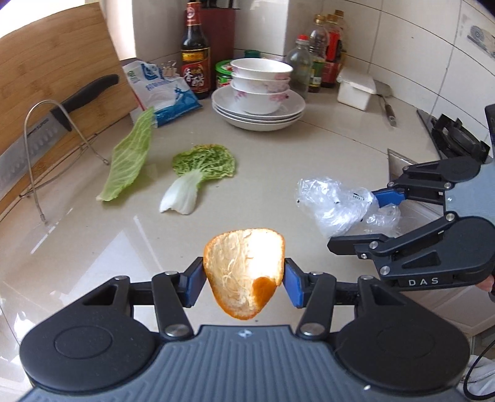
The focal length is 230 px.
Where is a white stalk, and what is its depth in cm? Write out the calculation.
Pixel: (198, 173)
Opposite edges: (168, 188), (197, 195)
Size in pixels = sqrt((197 - 168)^2 + (195 - 188)^2) = 30 px
True size: about 3.8 cm
Distance from the camera = focal length * true size / size in pixels = 230 * 3.8 / 30 = 29.1 cm
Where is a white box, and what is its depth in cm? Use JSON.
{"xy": [356, 90], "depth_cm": 50.7}
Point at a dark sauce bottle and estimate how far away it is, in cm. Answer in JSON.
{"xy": [195, 53], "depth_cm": 41.2}
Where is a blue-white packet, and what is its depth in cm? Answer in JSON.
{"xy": [167, 90], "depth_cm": 39.8}
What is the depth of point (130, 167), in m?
0.30
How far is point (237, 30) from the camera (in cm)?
48.4
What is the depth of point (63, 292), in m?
0.19
